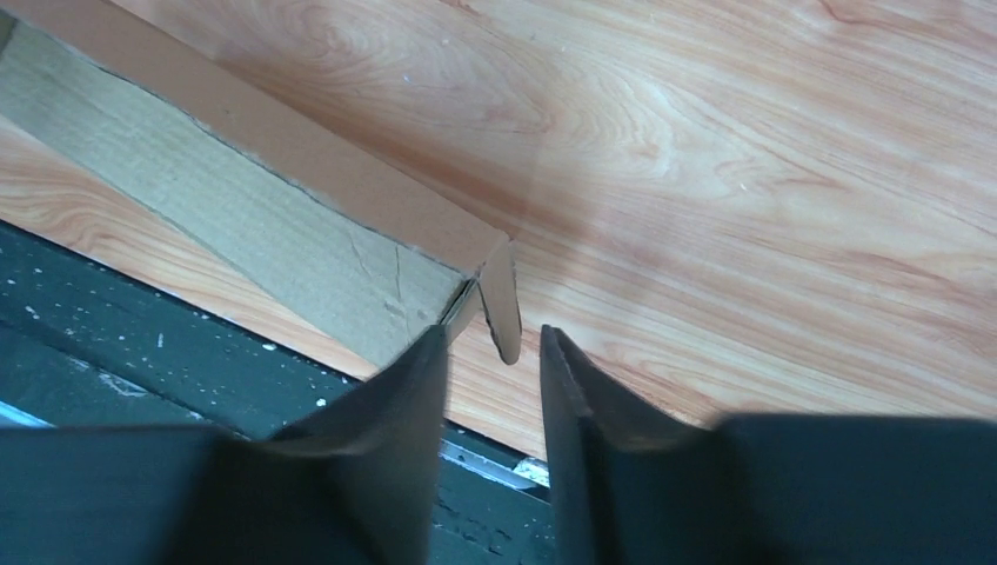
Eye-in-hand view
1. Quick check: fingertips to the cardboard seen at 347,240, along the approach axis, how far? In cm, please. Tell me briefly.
Estimated 2.8 cm.
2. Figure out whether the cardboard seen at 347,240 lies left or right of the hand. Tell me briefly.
It's left for the cardboard seen at 347,240.
